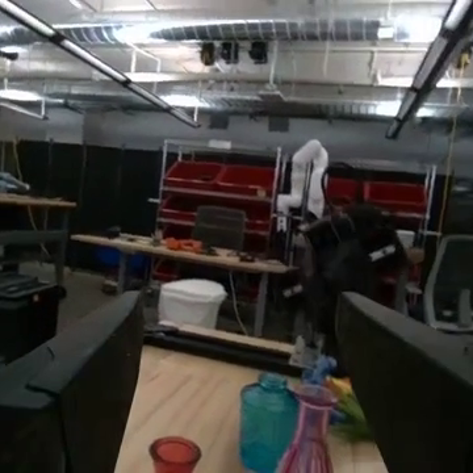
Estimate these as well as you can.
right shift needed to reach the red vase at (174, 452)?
no

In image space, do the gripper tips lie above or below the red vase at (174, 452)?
In the picture, the gripper tips are above the red vase at (174, 452).

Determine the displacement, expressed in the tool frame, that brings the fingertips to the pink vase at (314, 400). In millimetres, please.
The gripper should go 74 mm to the right, 180 mm down and 178 mm forward.

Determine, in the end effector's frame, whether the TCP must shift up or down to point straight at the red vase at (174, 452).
For pointing at the red vase at (174, 452), the required vertical shift in the tool frame is down.

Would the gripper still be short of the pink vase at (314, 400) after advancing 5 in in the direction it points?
yes

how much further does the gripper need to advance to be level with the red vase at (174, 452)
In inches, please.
Looks like 5.5 in.

